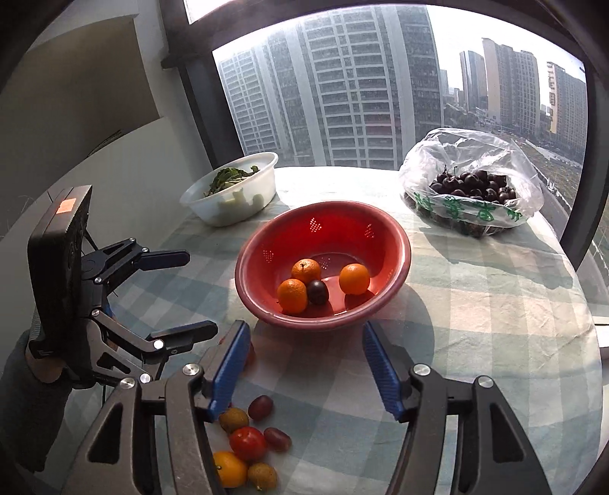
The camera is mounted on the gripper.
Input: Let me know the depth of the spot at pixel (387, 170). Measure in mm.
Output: about 515 mm
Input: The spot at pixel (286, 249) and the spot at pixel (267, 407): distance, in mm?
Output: about 205 mm
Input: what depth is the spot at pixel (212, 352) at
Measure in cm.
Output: about 8.7 cm
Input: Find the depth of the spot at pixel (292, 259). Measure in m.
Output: about 0.323 m
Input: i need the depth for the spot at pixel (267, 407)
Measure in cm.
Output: about 18.0 cm
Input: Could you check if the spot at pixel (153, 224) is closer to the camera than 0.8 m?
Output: yep
